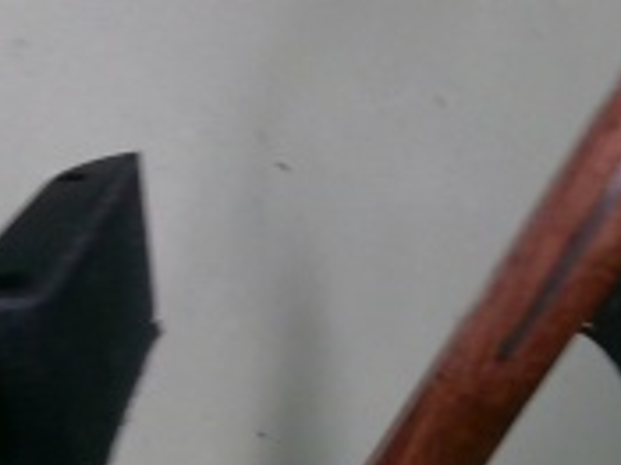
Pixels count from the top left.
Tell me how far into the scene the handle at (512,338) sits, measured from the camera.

approx. 3.1 inches

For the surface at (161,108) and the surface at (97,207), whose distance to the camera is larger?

the surface at (161,108)

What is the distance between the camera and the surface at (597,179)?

approx. 3.2 inches

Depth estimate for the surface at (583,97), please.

approx. 7.6 inches

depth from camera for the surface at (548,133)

approx. 7.4 inches

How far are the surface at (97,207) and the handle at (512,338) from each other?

approx. 1.9 inches

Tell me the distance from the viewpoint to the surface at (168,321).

approx. 6.7 inches

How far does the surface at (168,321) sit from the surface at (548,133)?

approx. 4.0 inches

